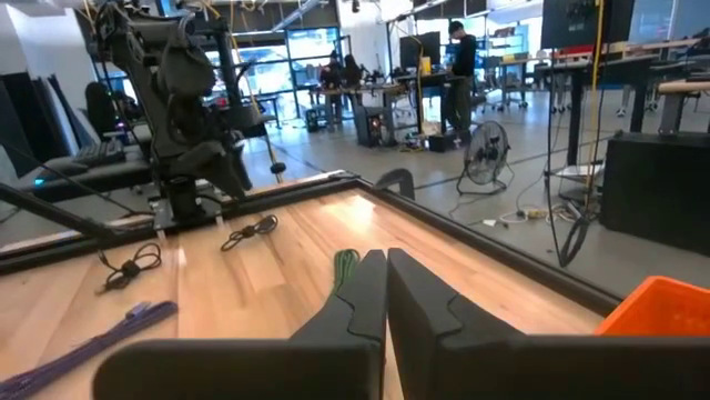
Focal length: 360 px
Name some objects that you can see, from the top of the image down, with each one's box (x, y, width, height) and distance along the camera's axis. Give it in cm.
1. black computer monitor: [541, 0, 94, 49]; 249.2 cm
2. black computer monitor: [399, 32, 43, 37]; 459.0 cm
3. computer tower: [354, 106, 31, 42]; 526.3 cm
4. black floor fan: [456, 121, 54, 75]; 310.3 cm
5. computer tower: [600, 133, 110, 123]; 196.7 cm
6. black keyboard: [73, 140, 52, 28]; 116.1 cm
7. black cable bundle: [221, 214, 57, 37]; 66.5 cm
8. black cable bundle: [97, 243, 65, 51]; 52.7 cm
9. orange plastic bin: [595, 277, 115, 59]; 27.8 cm
10. purple cable bundle: [0, 301, 178, 99]; 42.1 cm

